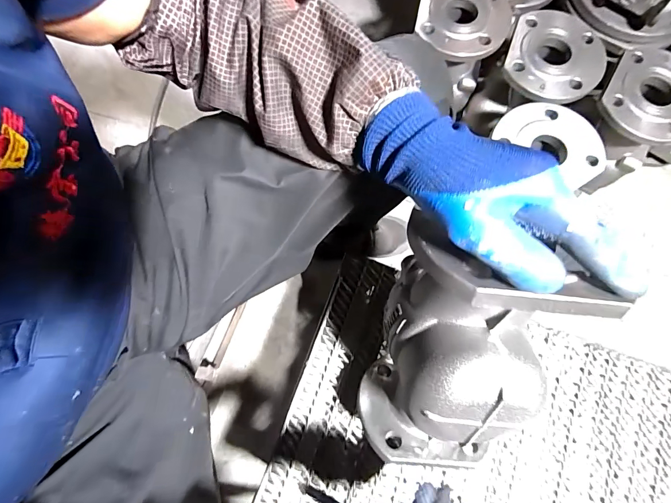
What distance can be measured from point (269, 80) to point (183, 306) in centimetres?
24.5

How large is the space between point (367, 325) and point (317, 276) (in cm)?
23.3

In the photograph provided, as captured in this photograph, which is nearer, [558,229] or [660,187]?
[558,229]

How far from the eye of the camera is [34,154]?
15.6 centimetres

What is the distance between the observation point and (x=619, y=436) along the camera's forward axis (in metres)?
0.482

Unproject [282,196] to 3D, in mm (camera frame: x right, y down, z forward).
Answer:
(-48, -49, 307)

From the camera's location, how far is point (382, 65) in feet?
0.655

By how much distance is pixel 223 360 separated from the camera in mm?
662

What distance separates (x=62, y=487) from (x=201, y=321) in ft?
0.592

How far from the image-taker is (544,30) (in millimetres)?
548

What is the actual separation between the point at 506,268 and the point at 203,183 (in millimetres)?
248

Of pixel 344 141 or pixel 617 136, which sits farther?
pixel 617 136

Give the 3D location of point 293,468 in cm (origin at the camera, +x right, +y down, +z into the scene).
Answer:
(-5.9, 29.7, 46.6)

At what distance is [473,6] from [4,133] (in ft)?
2.148

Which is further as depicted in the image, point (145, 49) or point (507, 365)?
point (507, 365)

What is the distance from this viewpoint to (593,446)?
0.479 metres

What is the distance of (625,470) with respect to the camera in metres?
0.472

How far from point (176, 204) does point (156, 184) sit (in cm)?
2.5

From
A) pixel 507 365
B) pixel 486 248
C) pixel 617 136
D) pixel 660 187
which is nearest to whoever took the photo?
pixel 486 248

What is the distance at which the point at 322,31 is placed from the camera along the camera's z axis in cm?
21.4

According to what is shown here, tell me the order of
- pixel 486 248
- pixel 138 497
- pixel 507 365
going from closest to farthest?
1. pixel 486 248
2. pixel 507 365
3. pixel 138 497

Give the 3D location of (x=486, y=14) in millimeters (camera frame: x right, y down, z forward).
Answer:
(241, -381, 562)

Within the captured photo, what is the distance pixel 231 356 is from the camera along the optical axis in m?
0.673
